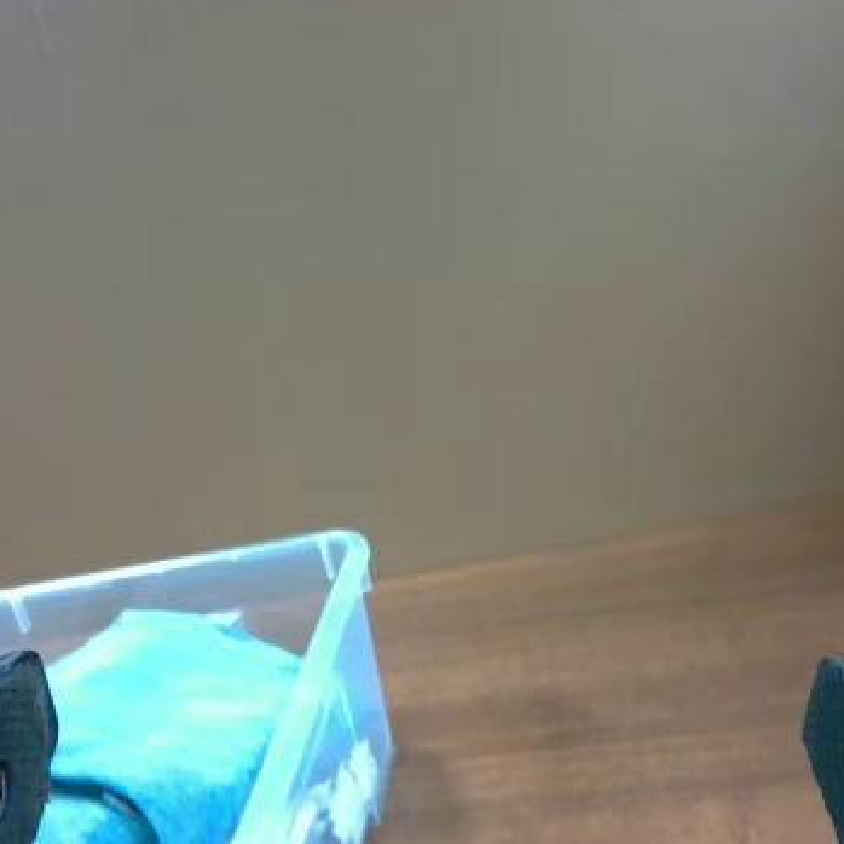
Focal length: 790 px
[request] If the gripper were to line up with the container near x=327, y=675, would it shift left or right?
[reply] left
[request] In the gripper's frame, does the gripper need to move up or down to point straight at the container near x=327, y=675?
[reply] down
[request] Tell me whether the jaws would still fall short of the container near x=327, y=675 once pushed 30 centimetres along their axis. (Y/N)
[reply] N
